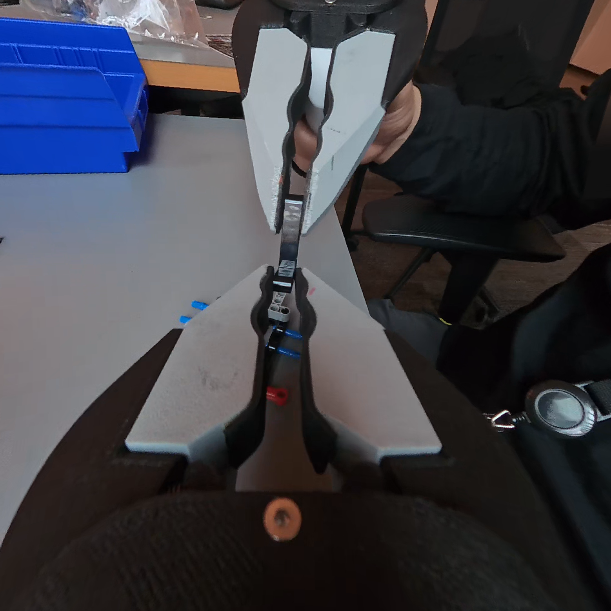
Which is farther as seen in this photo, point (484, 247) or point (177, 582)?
point (484, 247)

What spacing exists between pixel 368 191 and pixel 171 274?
1.685 m

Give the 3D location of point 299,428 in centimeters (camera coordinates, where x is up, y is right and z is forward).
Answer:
(-7.0, -0.4, 18.2)

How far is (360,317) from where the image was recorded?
0.101 metres

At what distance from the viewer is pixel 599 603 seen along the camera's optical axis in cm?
16.5

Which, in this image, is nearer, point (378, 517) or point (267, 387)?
point (378, 517)

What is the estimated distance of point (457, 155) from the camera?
0.313 m

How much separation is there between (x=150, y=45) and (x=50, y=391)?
0.550m

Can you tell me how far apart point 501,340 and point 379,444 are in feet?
0.805

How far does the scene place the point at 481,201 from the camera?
361 millimetres

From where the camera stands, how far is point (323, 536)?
0.160 feet

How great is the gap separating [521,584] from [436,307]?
4.295ft

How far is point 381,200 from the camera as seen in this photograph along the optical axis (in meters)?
0.391

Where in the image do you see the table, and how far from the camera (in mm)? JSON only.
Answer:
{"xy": [80, 289], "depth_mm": 226}

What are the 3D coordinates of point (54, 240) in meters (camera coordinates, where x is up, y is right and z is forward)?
(0.056, -0.215, 0.257)

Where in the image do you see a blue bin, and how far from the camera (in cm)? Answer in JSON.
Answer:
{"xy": [15, 98], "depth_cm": 26.3}

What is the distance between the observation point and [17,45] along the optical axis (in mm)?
370

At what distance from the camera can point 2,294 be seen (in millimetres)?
213

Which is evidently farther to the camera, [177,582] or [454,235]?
[454,235]
